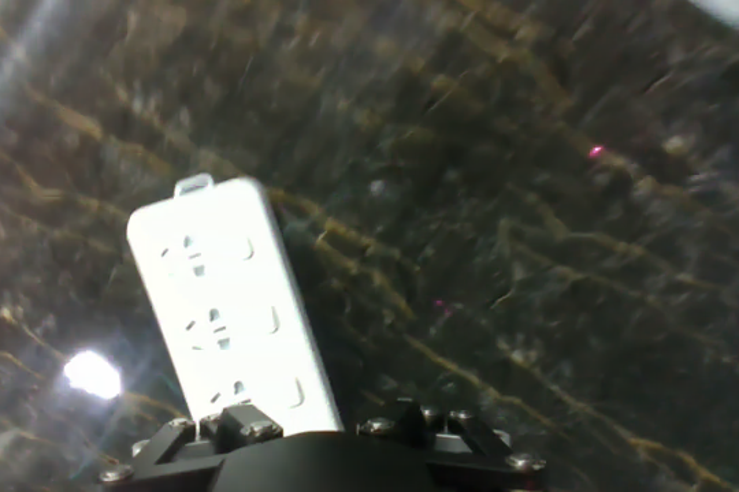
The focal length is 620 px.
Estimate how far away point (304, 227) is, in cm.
35.3
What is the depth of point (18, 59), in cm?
35.2
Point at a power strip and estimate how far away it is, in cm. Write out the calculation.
Location: (204, 237)
Edges: (165, 337), (297, 293)
Apparent size = √((297 − 165)² + (337 − 293)²) = 139 px
True size ≈ 7.5 cm
Distance = focal length × true size ÷ apparent size = 620 × 7.5 ÷ 139 = 33.5 cm
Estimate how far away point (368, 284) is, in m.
0.354
